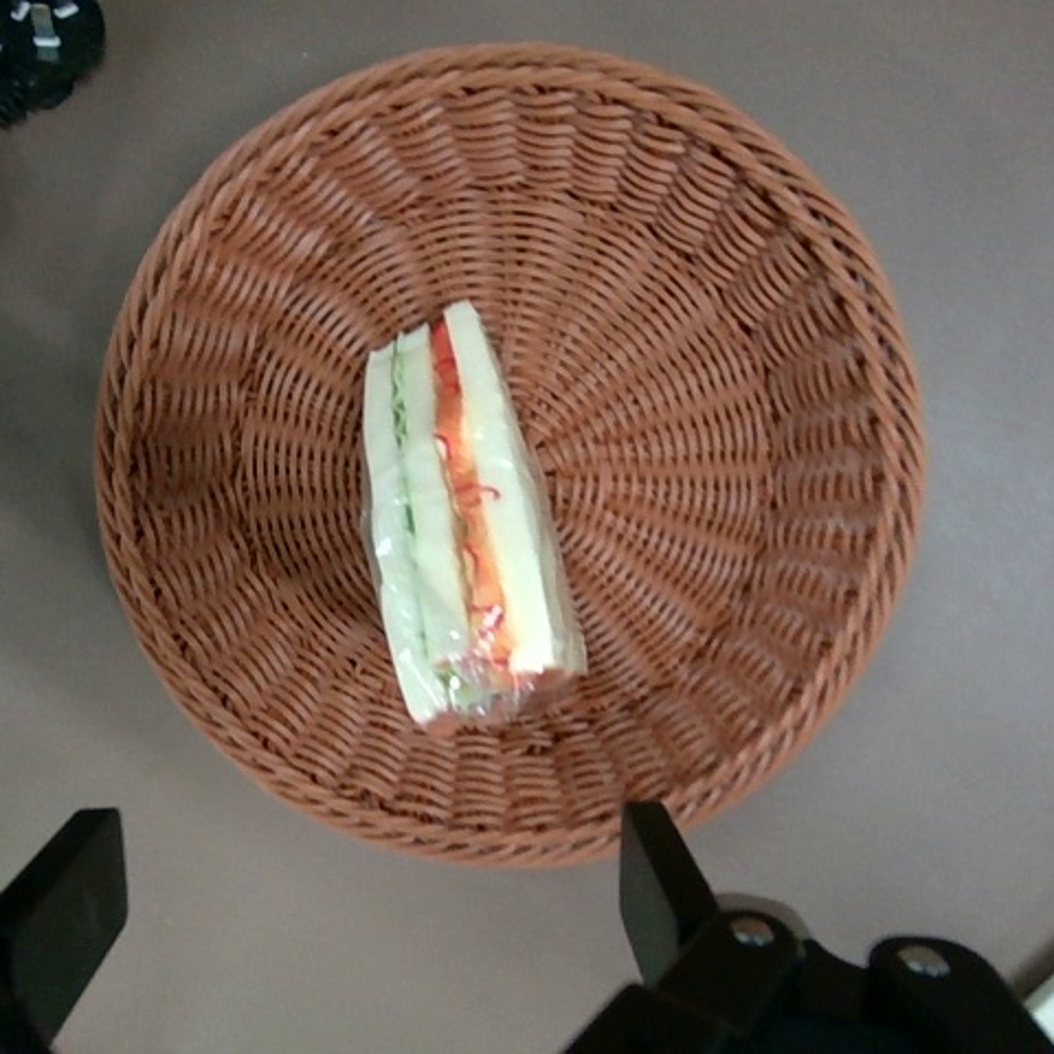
To put the sandwich where the basket at (741, 264) is, should it go right or left in the photo?
right

Is the basket at (741, 264) under 0.53 m across?
yes

If you start at the basket at (741, 264) and move toward the sandwich in the picture, do you go down or up?
down

